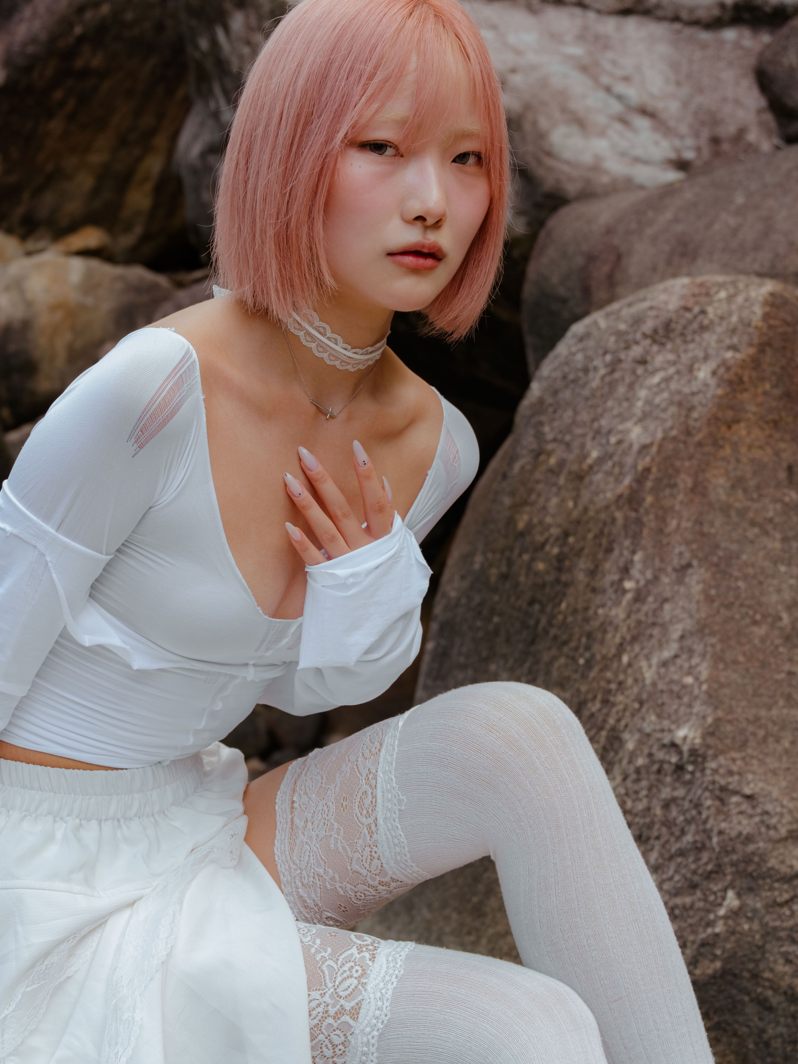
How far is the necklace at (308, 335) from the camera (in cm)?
163.0
